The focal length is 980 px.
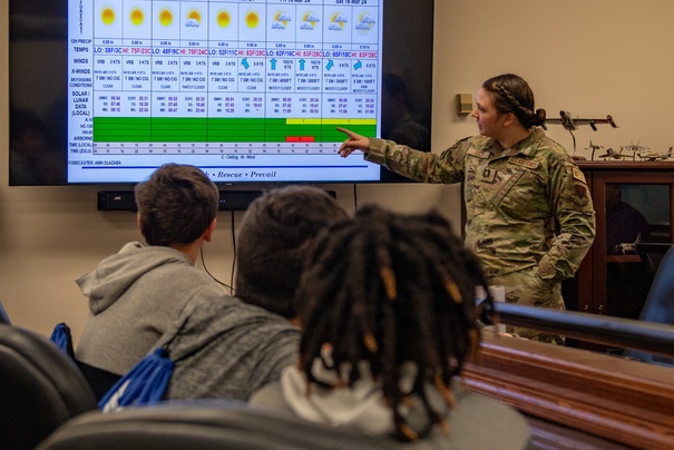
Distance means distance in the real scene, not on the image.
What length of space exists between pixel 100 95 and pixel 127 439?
2.93 metres

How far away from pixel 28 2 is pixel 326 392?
2.85 metres

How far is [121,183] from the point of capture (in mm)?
3523

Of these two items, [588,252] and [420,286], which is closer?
[420,286]

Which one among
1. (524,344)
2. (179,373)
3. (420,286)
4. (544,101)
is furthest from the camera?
(544,101)

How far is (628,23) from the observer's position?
417cm

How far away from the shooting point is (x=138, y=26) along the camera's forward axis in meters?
3.47

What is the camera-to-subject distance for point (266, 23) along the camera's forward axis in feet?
11.8

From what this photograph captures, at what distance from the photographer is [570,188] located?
10.7ft

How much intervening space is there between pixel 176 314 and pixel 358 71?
212 centimetres

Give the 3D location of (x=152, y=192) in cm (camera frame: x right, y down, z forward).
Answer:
(-39, -7, 204)

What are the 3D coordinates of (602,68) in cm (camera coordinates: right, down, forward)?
(109, -65, 413)

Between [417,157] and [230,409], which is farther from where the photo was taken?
[417,157]

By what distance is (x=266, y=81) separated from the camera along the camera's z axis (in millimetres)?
3626

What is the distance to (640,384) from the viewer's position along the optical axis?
4.67 feet

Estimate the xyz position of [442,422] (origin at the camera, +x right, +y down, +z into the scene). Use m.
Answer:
(0.09, 0.16, 0.83)

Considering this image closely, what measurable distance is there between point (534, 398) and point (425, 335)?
2.66 feet

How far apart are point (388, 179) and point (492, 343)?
201 centimetres

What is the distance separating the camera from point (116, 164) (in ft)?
11.5

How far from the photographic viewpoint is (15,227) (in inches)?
138

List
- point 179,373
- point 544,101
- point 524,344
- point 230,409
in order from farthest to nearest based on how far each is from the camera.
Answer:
point 544,101 → point 524,344 → point 179,373 → point 230,409

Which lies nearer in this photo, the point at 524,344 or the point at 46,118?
the point at 524,344

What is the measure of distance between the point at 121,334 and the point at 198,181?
441 millimetres
